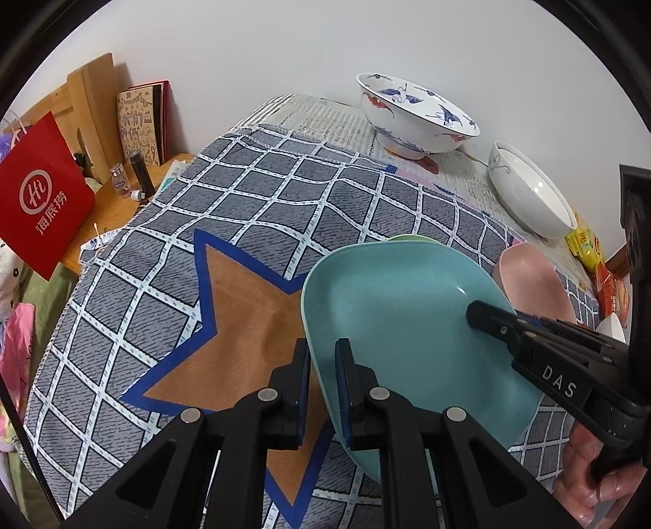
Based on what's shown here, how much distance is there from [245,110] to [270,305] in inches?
17.90

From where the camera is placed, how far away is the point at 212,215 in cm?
17.9

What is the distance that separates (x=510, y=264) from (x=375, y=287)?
0.18 metres

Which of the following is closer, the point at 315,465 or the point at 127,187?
the point at 315,465

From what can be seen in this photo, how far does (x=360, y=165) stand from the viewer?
0.24 meters

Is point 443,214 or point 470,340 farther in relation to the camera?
point 443,214

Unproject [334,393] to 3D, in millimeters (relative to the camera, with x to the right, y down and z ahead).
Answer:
(6, 55, 116)

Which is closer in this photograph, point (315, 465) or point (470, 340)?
point (315, 465)

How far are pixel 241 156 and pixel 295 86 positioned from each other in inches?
9.75

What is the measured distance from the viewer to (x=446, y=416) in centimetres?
6.5

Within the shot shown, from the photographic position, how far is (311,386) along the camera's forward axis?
0.14 metres

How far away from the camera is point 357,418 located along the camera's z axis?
0.07 metres

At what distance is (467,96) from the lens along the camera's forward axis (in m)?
0.28

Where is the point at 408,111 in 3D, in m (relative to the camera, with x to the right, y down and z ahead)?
(0.091, -0.179, 0.205)

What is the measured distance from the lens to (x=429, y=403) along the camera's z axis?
0.403 ft

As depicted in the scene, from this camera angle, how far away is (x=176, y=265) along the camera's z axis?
0.472ft

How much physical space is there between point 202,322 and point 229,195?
0.12 m
